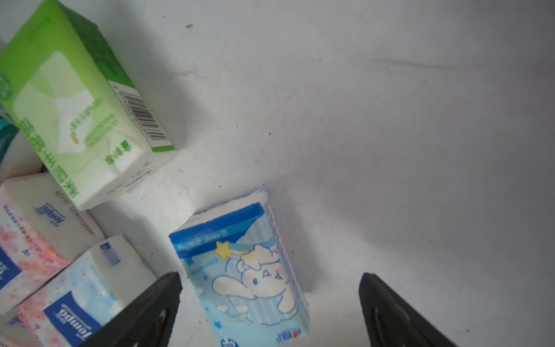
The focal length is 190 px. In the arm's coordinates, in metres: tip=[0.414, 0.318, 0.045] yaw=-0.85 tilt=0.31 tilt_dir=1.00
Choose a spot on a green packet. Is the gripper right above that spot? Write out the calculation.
Green packet: at (72, 100)
Going straight down, the gripper lands at: (271, 284)
Gap right in the image ≈ -0.087 m
Gap up in the image ≈ 0.081 m
Image right, in the arm's axes = (cos(yaw), sin(yaw)) = (cos(-0.85), sin(-0.85)) = (0.660, -0.751)
Image up, in the arm's axes = (-sin(yaw), cos(yaw)) = (0.751, 0.660)
Move = gap right × image right + gap up × image up = -0.087 × (0.660, -0.751) + 0.081 × (0.751, 0.660) = (0.003, 0.119) m
Goal = tip + move = (0.414, 0.318) + (0.003, 0.119) = (0.417, 0.437) m
Distance to move = √(0.003² + 0.119²) = 0.119 m
Lined up (within 0.02 m)? 0.119 ≥ 0.02, so no
